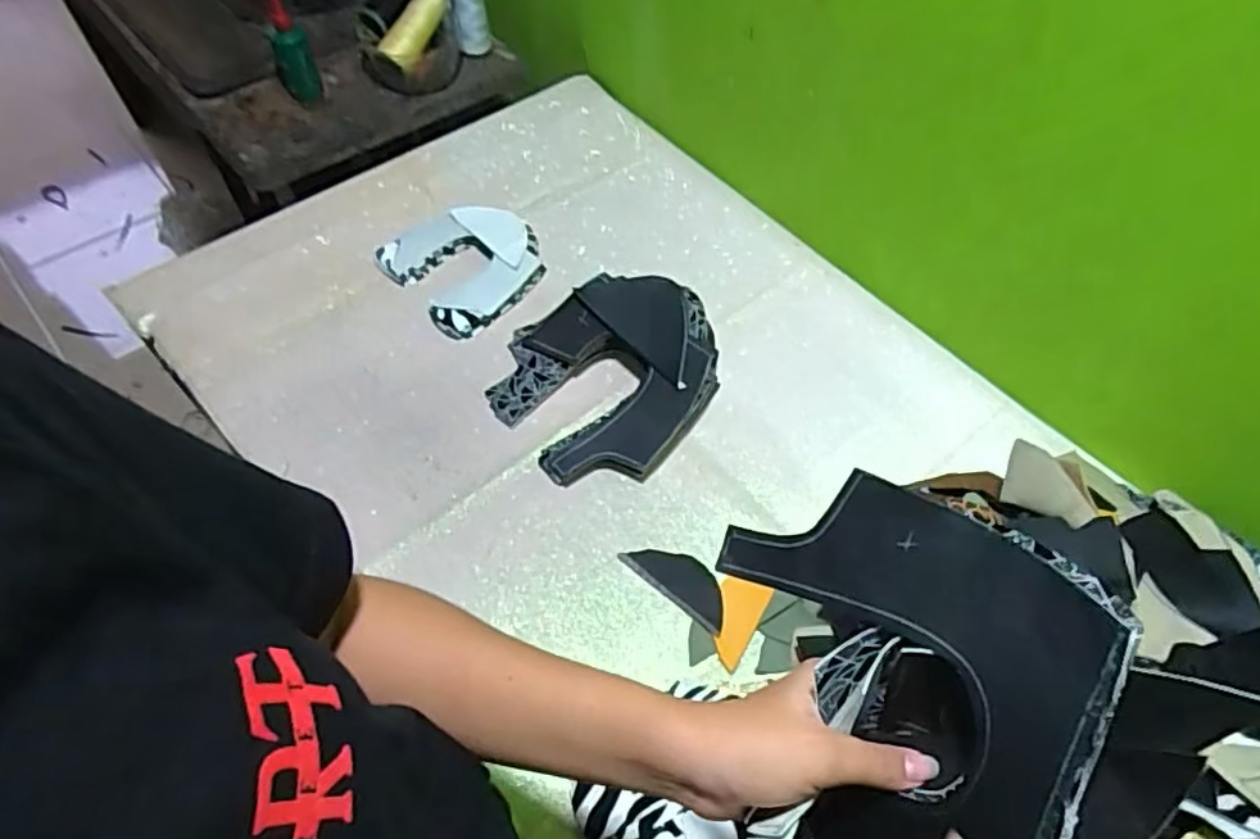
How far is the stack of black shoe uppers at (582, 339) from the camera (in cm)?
71.6
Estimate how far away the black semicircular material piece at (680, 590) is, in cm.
64.3
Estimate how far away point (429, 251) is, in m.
0.793
